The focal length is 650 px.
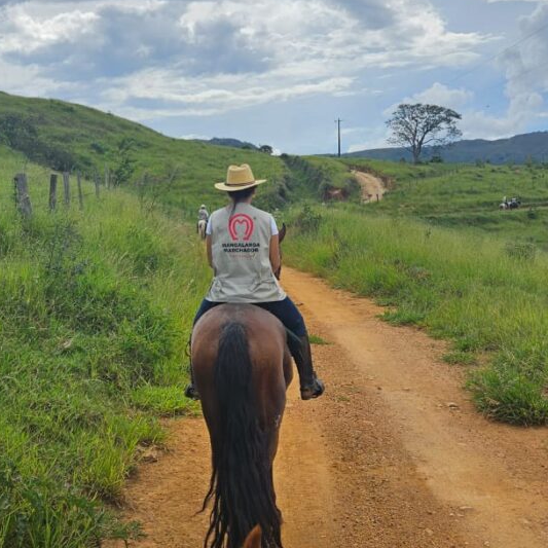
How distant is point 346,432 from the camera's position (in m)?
6.11

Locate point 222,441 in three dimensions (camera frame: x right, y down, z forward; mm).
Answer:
(-281, 906, 3548)

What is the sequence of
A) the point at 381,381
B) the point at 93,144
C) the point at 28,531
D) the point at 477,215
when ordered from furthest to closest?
the point at 93,144, the point at 477,215, the point at 381,381, the point at 28,531

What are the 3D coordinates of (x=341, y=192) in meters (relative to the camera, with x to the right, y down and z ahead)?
(4.22, -5.10, 40.97)

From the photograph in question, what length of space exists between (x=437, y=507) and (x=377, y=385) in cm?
274

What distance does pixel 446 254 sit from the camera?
1318 cm

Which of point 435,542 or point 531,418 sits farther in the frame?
point 531,418

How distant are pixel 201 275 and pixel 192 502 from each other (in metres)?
6.46

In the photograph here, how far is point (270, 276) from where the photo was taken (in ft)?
13.7

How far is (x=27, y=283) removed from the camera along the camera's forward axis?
643 centimetres

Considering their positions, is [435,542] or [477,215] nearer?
[435,542]

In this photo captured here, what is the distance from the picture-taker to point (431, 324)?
960 cm

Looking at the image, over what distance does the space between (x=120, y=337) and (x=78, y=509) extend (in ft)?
9.54

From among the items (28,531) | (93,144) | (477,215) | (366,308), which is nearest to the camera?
(28,531)

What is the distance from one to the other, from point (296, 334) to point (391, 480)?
1.66 meters

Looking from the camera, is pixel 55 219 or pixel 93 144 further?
pixel 93 144

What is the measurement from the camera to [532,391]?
627 centimetres

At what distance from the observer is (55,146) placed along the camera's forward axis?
3550cm

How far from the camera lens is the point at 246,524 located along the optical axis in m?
3.43

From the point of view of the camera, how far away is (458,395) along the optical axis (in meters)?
6.96

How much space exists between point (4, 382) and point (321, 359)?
14.9 ft

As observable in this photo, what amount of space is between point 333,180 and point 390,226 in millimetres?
26645

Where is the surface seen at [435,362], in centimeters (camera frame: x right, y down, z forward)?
(196, 107, 810)
